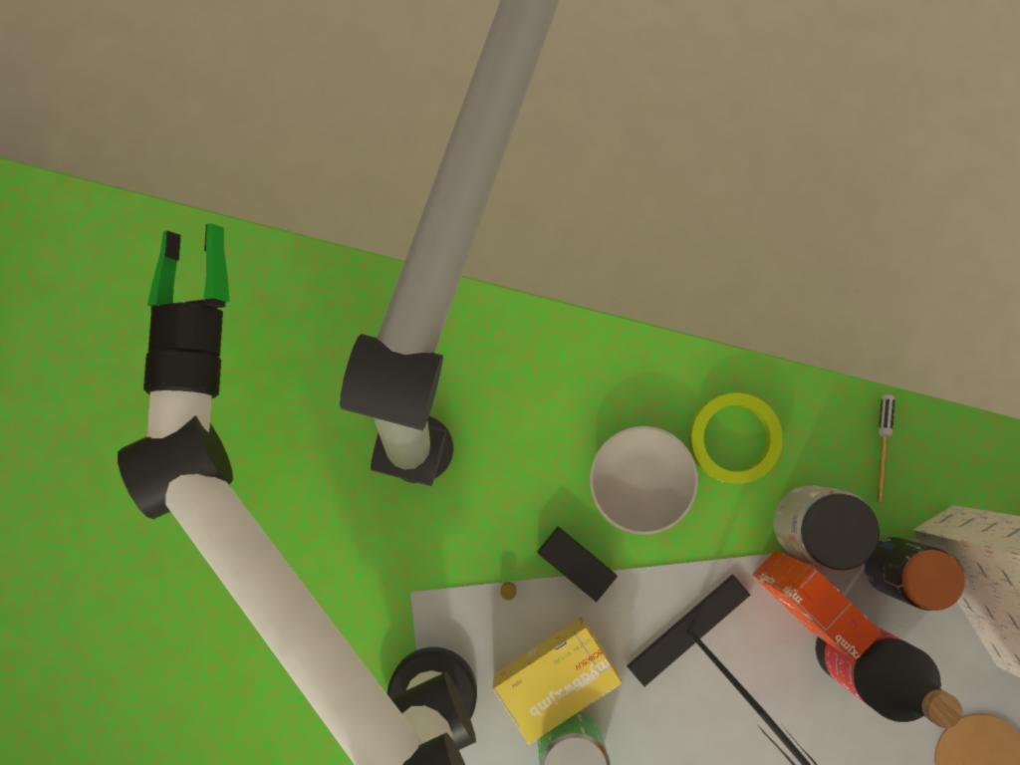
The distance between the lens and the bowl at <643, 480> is 1.4 m.
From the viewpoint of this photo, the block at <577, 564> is 1.3 m away.
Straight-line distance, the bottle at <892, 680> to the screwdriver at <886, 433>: 0.3 m.
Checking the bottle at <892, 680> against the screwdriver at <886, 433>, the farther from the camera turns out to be the screwdriver.
